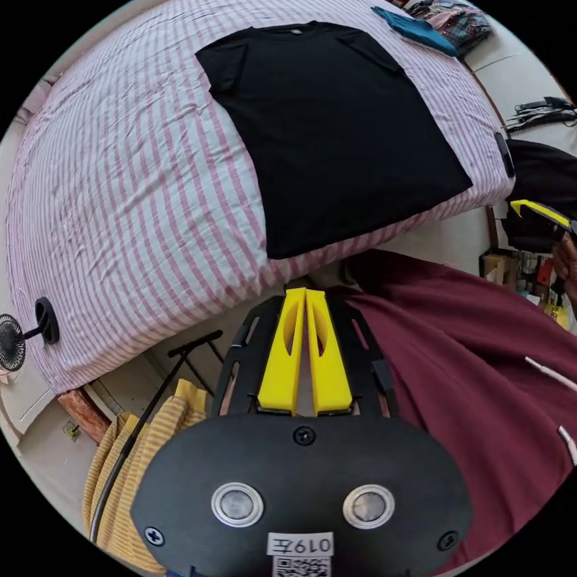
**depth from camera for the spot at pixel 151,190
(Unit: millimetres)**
The camera sees the spot at pixel 151,190 at a depth of 334 millimetres.

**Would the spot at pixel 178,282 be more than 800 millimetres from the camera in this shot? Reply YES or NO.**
NO.

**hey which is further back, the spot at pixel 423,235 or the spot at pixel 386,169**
From the camera's viewpoint, the farther of the spot at pixel 423,235 and the spot at pixel 386,169 is the spot at pixel 423,235.

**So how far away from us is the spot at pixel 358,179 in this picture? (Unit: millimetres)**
The spot at pixel 358,179 is at a depth of 348 millimetres.

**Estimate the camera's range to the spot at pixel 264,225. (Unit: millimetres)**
The spot at pixel 264,225 has a depth from the camera of 372 millimetres.

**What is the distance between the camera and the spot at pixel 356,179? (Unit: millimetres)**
As far as I can tell, the spot at pixel 356,179 is 349 millimetres from the camera.

